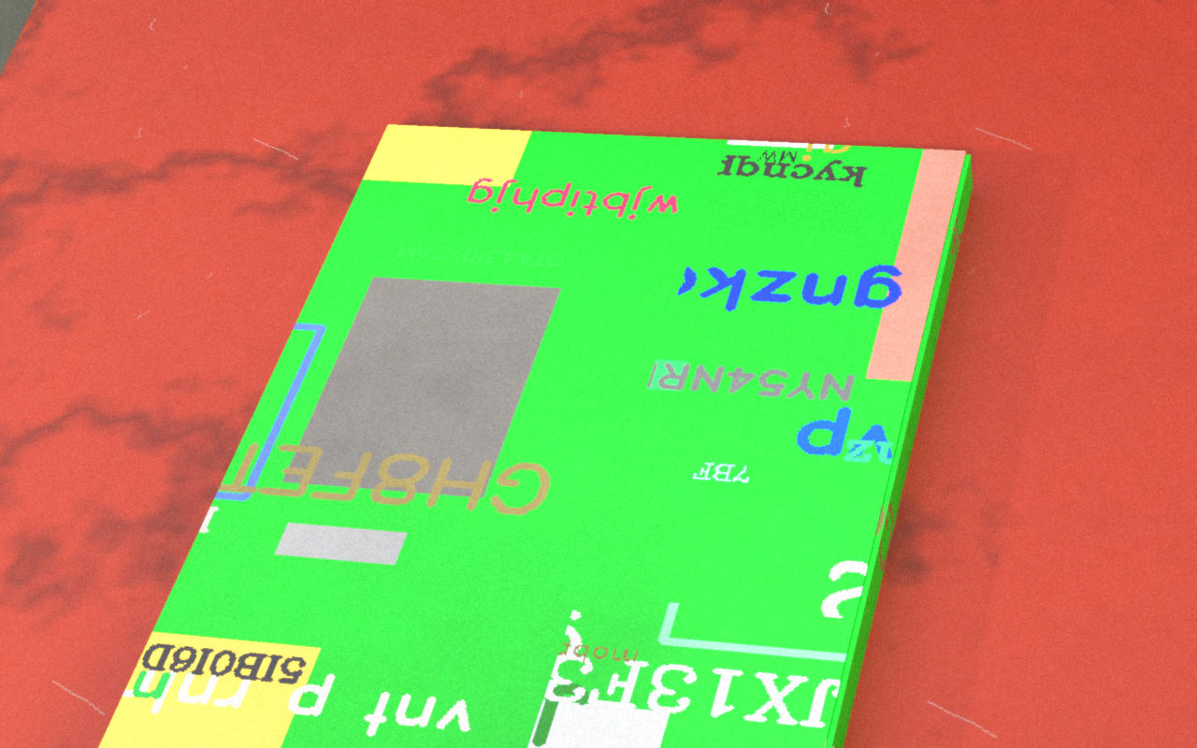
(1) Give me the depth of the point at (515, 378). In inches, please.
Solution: 22.8 in
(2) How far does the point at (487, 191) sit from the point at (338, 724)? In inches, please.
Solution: 5.9 in
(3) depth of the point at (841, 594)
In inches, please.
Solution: 20.6 in
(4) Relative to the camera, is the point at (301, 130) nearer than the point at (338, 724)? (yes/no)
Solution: no
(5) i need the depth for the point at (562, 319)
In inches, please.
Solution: 23.2 in
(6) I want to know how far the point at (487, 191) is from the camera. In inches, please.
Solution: 24.6 in
